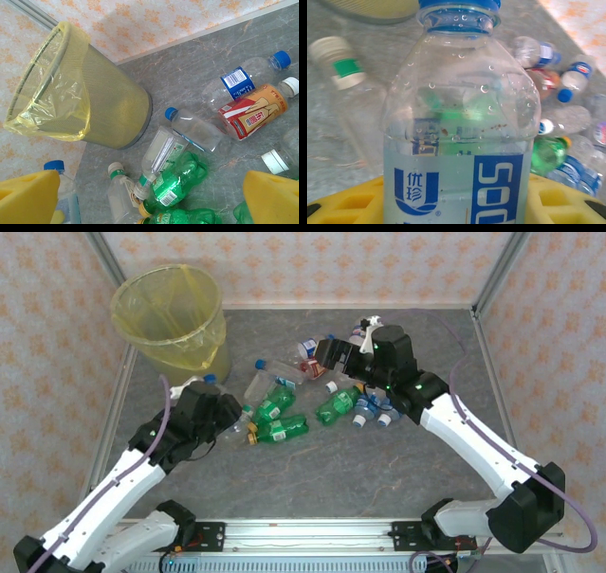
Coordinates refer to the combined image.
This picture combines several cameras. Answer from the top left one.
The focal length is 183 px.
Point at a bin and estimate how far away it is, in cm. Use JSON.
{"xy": [109, 107], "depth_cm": 42.1}
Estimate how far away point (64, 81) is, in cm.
32.8
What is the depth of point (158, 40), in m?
0.642
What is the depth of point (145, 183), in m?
0.387
